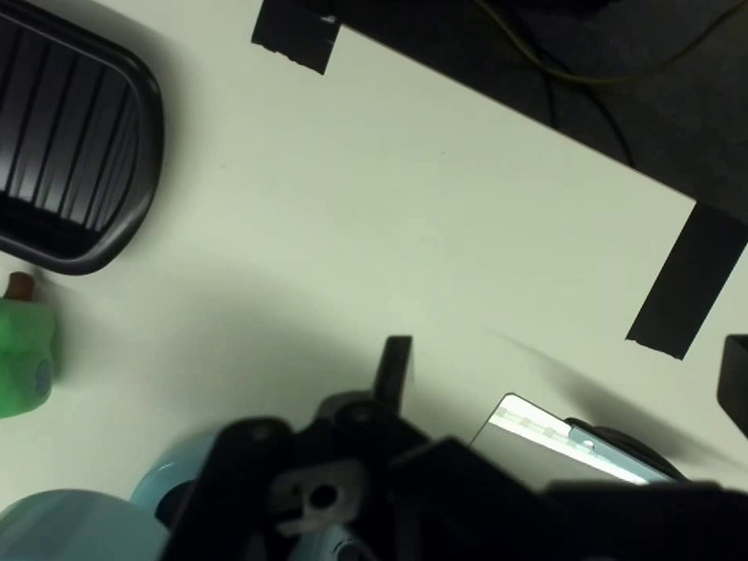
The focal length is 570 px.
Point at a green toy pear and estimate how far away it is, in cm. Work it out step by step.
Position in the image: (2, 355)
Edges: (4, 294), (4, 417)
Apparent size = 417 - 294 = 123 px
Physical size ≈ 8.4 cm
Depth = focal length × physical size / apparent size = 570 × 8.4 / 123 = 38.9 cm
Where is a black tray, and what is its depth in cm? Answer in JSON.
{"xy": [58, 114], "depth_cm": 38.2}
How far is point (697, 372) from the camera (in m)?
0.452
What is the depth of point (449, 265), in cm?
42.5
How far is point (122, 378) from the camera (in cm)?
44.8
